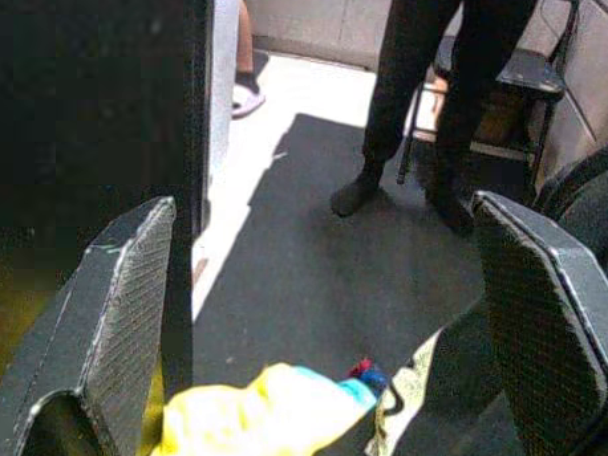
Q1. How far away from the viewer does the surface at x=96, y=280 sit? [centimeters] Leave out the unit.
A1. 7.9

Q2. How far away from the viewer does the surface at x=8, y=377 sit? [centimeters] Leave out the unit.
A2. 6.7

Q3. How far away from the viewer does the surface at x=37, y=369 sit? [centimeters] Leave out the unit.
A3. 6.7

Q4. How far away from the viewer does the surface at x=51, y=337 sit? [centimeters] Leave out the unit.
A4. 7.1

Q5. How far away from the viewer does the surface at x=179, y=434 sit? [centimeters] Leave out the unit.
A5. 41.9

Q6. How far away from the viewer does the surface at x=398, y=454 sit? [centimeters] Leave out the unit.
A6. 35.8

